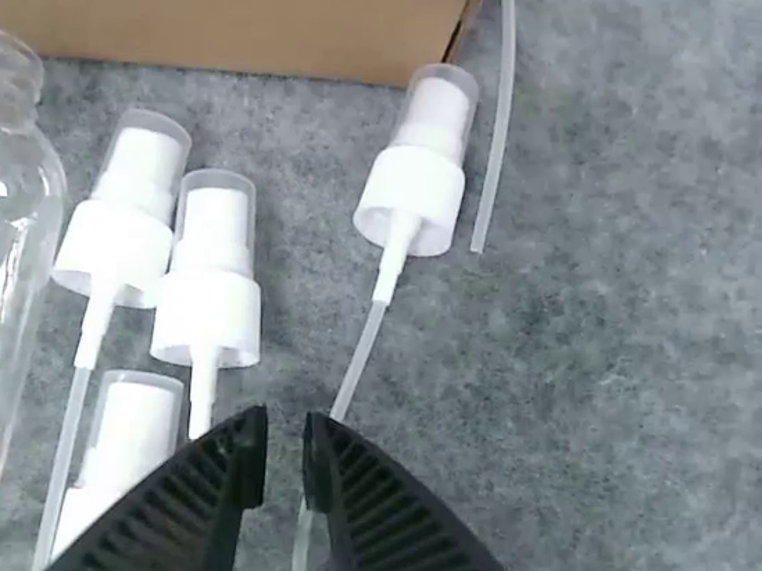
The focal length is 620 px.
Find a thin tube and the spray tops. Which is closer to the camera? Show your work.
Thin tube: at (501, 107), depth ≈ 16.1 cm
Spray tops: at (208, 289), depth ≈ 13.4 cm
Comparison: 13.4 < 16.1
Closer to the camera: spray tops
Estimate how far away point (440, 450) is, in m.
0.15
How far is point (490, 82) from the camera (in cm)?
16.2
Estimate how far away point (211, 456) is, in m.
0.12
